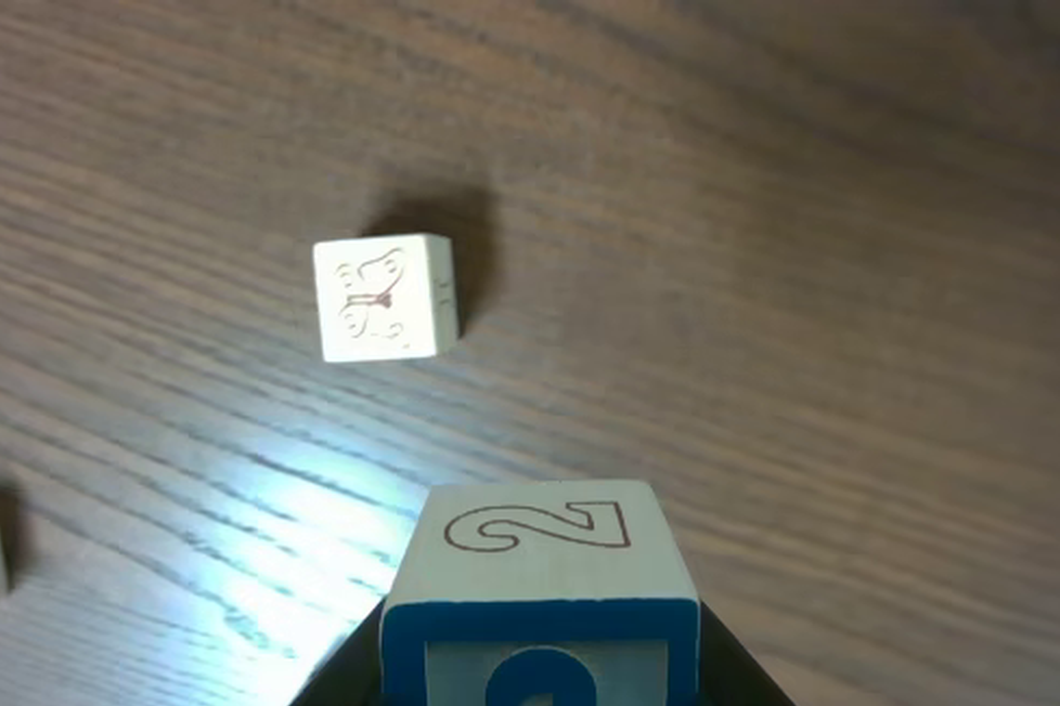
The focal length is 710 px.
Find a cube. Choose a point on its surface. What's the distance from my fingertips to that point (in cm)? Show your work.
Where the fingertips would meet: at (527, 645), depth ≈ 9.5 cm
Cube: at (543, 603), depth ≈ 6.7 cm
Forward = object depth − fingertip depth = 6.7 − 9.5 = -2.8 cm
Right of the fingertips ≈ 0.2 cm
Down from the fingertips ≈ -1.4 cm
Straight-line distance = √(forward² + right² + down²) = √((-2.8)² + 0.2² + (-1.4)²) = 3.1 cm
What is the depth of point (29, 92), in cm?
20.7
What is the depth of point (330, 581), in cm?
22.5
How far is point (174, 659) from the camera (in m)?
0.235
